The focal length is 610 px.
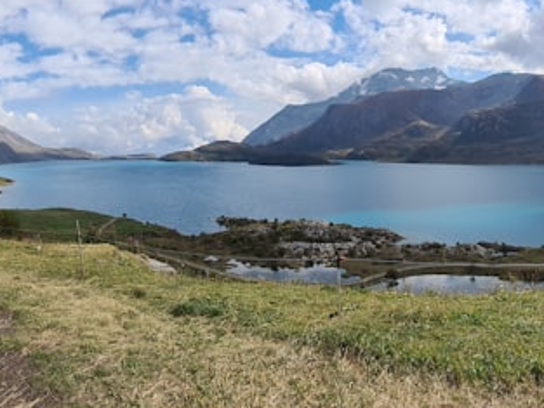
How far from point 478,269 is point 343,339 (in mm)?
44553

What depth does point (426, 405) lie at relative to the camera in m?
7.93

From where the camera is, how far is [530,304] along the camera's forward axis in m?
12.7

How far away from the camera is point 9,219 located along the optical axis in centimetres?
5450

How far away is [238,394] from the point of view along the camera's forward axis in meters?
8.51

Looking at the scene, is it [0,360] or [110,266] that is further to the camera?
[110,266]

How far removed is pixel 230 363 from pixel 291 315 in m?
2.83

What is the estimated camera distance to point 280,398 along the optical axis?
8.37 metres

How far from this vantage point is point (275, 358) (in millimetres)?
9786

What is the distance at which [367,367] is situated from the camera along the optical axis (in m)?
9.27

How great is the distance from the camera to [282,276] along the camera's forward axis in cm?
4763

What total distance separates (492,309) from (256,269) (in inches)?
1571

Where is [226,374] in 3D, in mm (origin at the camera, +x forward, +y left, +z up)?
(9232, 552, -2389)

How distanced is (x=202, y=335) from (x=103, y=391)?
2.61 meters

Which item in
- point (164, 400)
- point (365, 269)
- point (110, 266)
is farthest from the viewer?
point (365, 269)

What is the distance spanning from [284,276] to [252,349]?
3754cm

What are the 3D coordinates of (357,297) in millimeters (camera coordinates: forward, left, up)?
(14778, -2167, -2175)

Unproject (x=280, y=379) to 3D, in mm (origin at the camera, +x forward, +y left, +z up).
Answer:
(8976, -215, -2418)

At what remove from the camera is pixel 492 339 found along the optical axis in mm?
9883

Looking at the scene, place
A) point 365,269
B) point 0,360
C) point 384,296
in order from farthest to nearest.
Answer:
point 365,269
point 384,296
point 0,360

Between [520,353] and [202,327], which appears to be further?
[202,327]

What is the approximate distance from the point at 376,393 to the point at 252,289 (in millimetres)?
8216
